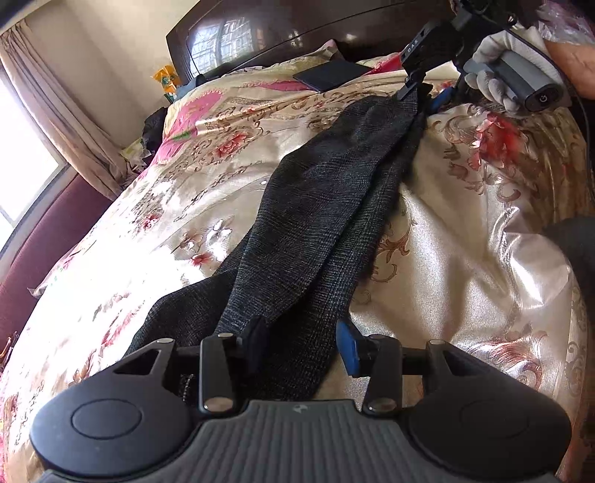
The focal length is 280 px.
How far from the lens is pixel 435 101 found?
0.30m

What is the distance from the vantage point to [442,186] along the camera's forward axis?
23.6 cm

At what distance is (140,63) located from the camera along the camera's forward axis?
1387 millimetres

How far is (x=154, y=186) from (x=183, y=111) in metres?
0.40

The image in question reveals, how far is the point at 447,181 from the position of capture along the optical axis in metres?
0.24

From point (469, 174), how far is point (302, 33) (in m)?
0.87

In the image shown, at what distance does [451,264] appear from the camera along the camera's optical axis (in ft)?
0.59

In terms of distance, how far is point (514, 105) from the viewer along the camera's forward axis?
0.559ft

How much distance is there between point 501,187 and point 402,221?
9.3 centimetres

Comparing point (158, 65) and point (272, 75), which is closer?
point (272, 75)

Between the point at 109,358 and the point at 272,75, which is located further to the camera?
the point at 272,75

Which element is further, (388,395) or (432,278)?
(432,278)

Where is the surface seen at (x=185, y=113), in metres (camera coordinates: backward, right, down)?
(-0.853, -0.423, -0.537)

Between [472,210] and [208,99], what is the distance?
90.0 centimetres

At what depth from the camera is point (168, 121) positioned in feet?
3.88

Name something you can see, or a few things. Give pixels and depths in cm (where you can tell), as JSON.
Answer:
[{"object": "bed", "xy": [464, 260], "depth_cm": 17.6}, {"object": "dark polished headboard", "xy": [260, 40], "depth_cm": 82.5}, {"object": "pants", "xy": [327, 207]}]

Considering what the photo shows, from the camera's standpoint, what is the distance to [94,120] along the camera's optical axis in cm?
152.1

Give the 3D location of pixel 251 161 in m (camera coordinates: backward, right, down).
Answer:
(-0.511, -0.096, -0.190)
